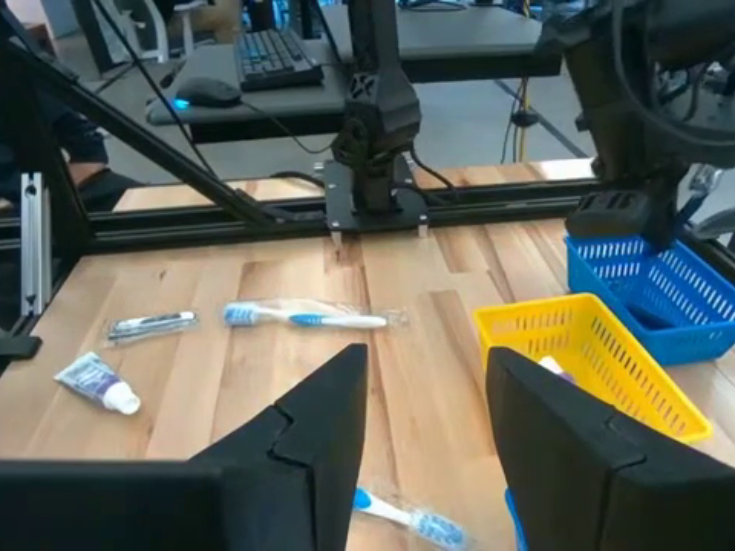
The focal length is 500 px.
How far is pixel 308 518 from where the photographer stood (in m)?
0.059

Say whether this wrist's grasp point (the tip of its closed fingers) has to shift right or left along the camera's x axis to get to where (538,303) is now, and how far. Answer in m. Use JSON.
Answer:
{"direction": "right", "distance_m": 0.127}

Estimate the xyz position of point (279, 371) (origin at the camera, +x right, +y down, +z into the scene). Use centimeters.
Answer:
(-7.7, 8.4, 43.9)

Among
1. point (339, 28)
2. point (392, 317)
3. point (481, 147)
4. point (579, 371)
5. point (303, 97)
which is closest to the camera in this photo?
point (579, 371)

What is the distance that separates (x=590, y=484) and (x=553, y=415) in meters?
0.012

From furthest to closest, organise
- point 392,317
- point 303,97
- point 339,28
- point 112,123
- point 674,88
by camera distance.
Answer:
point 339,28 > point 303,97 > point 112,123 > point 392,317 > point 674,88

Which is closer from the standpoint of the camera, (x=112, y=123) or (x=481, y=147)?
(x=112, y=123)

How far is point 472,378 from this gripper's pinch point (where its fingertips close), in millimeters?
329

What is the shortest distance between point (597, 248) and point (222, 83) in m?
0.708

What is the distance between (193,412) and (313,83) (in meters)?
0.731

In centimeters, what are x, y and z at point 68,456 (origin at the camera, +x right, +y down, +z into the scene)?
(-22.3, 13.6, 37.8)

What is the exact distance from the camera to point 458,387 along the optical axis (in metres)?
0.414

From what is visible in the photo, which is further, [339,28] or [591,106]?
[339,28]

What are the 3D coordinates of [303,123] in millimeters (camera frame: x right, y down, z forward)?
(-111, -269, 884)

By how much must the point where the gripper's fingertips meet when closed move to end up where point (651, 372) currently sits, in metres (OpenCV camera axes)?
(0.190, 0.051, 0.240)

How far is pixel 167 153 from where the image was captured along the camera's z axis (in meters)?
0.552

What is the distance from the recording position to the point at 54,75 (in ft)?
1.628

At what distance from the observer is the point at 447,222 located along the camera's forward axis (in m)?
0.631

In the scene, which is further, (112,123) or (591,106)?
(112,123)

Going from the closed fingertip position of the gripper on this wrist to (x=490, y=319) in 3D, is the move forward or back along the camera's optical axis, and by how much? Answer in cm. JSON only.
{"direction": "forward", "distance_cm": 29.6}

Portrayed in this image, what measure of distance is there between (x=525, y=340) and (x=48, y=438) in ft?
1.284

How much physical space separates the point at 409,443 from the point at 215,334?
0.221m

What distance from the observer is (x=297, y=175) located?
75.0 centimetres

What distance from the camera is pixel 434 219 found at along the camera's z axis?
625 millimetres

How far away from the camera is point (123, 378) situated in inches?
17.37

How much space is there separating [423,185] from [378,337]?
0.987 feet

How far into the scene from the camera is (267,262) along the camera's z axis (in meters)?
0.583
